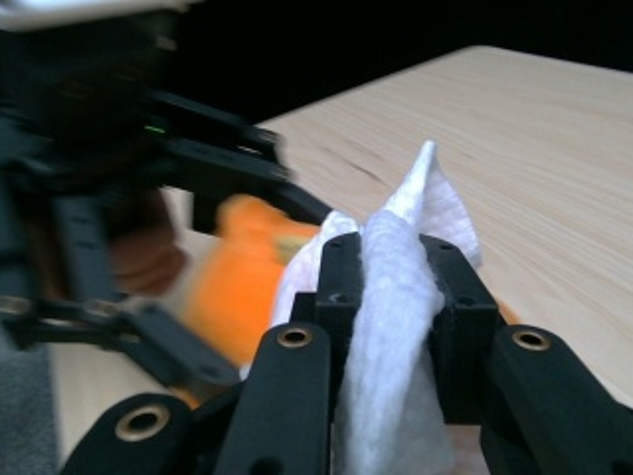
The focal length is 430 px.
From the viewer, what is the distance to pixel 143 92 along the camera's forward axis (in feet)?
0.54

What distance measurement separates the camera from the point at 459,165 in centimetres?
36.1

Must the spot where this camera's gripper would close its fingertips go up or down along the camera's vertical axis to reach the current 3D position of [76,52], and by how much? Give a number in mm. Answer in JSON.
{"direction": "up", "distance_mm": 62}

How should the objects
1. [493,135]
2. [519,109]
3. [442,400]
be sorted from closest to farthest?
[442,400] → [493,135] → [519,109]

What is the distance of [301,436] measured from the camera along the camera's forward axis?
0.162ft

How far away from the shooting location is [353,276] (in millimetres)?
85

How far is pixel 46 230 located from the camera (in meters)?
0.15

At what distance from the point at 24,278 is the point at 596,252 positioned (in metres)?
0.29

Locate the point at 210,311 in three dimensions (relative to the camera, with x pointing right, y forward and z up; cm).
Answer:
(-3.1, 12.8, -2.2)

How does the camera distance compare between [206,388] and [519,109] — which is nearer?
[206,388]

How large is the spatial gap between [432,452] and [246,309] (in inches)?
2.55

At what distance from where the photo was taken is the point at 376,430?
0.07 metres

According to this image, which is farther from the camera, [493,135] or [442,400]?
[493,135]

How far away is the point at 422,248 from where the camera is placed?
0.307 ft

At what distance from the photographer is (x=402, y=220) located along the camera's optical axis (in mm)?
99

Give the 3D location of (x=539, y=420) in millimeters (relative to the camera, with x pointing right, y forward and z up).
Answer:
(27, 50, -22)

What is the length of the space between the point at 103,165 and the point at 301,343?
0.404ft

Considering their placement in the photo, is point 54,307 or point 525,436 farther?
point 54,307

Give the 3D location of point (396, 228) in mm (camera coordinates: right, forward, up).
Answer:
(18, 94, 2)

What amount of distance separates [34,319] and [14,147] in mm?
64

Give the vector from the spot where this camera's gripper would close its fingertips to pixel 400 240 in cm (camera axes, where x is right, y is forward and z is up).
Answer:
(0.2, -2.0, 0.6)

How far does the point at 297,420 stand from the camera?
2.03 inches

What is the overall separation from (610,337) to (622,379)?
0.080 feet

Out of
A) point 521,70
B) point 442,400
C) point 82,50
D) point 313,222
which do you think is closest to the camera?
point 442,400

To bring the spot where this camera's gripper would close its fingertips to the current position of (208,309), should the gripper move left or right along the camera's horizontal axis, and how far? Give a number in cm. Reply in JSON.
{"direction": "left", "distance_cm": 4.7}

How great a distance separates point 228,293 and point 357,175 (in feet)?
0.88

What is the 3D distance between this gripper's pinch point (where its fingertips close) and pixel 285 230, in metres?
0.05
